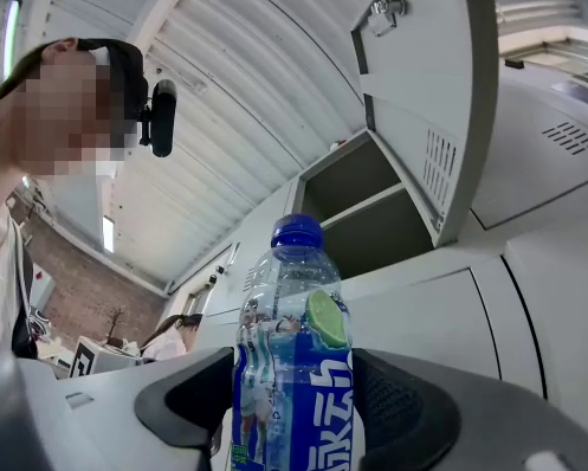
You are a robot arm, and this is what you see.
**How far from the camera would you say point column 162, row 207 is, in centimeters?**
217.0 cm

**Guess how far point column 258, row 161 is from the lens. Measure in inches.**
65.6 in

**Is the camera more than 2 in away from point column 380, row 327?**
Yes

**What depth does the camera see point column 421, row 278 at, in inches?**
5.6 in

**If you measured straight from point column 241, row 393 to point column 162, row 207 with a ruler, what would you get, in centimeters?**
281.5 cm

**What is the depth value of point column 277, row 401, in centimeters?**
5.5 cm

